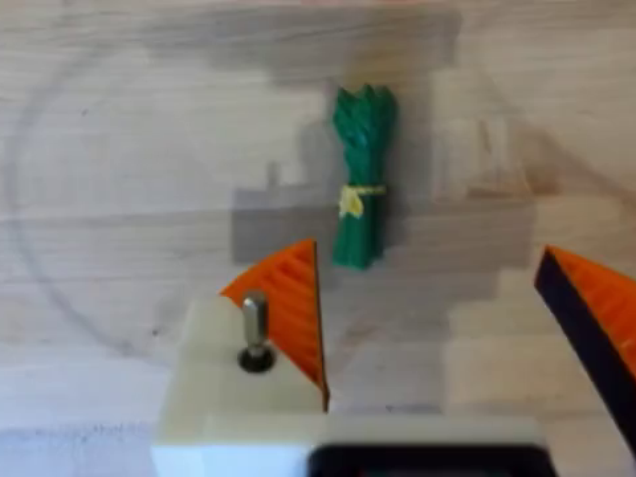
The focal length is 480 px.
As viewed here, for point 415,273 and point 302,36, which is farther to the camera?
point 415,273

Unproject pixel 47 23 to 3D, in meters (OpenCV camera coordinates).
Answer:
(-0.143, -0.113, 0.255)

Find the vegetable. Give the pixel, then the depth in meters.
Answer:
(362, 174), 0.261 meters

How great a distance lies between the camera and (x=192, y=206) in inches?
11.12

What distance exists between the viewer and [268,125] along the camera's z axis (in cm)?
27.3

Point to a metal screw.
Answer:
(253, 333)

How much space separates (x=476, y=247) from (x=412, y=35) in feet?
0.42

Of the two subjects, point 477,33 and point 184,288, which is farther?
point 184,288

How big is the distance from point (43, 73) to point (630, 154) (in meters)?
0.34

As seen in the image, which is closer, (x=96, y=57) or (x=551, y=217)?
(x=96, y=57)

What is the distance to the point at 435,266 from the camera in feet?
0.98

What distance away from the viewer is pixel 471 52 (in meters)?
0.27

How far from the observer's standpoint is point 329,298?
0.986 ft

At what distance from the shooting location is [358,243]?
26.8 cm

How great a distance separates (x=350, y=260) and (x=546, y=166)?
129mm

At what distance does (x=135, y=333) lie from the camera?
30.1 cm

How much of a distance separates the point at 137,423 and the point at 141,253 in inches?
4.64

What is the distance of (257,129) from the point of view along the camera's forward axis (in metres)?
0.27

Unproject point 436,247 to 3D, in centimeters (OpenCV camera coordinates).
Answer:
(7.3, 0.5, 29.5)
